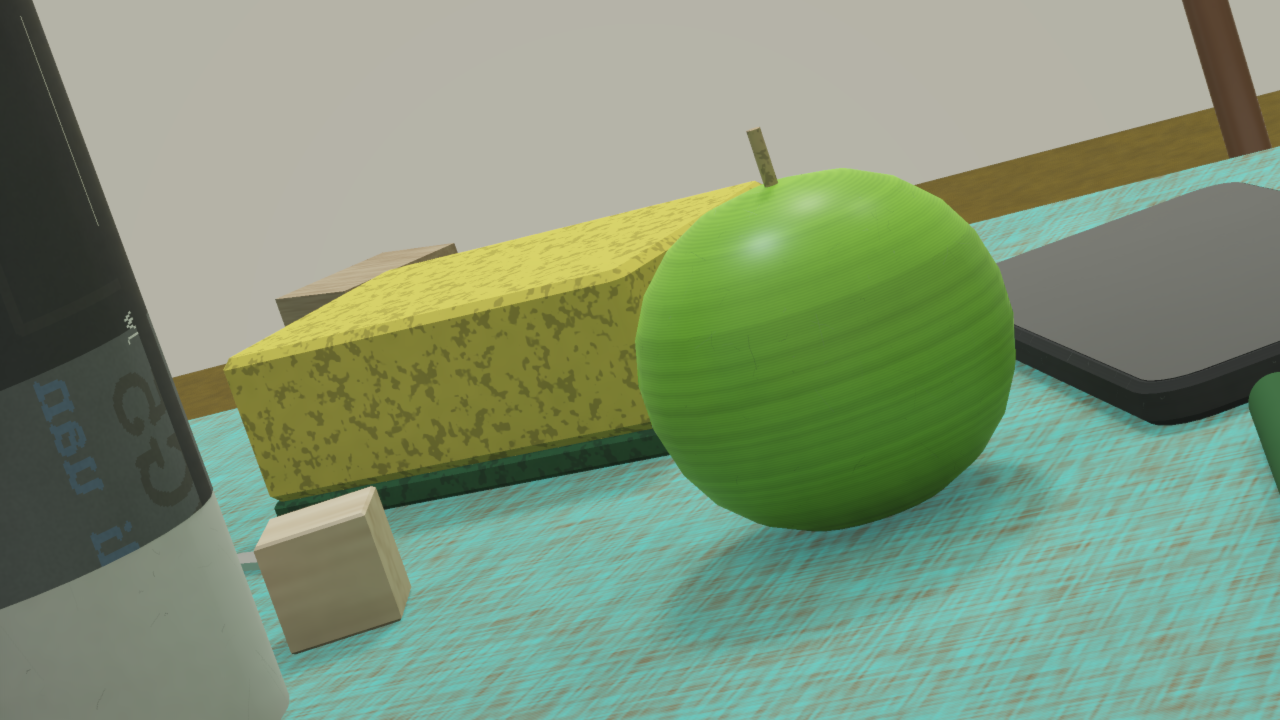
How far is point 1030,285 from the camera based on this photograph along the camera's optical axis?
0.640 meters

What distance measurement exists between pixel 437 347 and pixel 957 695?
0.804ft

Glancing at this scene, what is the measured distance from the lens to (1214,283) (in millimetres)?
586

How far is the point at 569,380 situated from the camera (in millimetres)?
640

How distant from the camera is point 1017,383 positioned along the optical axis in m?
0.596

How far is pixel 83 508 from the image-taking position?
505 mm

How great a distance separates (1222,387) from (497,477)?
186mm

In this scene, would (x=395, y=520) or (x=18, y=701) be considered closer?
(x=18, y=701)

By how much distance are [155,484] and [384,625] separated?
7.4cm

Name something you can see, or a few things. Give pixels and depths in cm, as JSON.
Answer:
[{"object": "phone", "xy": [1158, 304], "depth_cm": 58.4}]

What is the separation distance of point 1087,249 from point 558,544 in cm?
14.1

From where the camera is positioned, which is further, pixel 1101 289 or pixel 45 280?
pixel 1101 289

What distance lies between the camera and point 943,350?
50.6 cm

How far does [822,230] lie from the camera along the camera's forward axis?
20.00 inches

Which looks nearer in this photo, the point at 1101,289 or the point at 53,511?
the point at 53,511

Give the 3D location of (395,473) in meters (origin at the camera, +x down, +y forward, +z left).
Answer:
(0.025, 0.670, 0.053)

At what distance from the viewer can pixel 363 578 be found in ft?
1.880

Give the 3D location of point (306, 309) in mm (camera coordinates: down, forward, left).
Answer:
(-13, 787, 85)
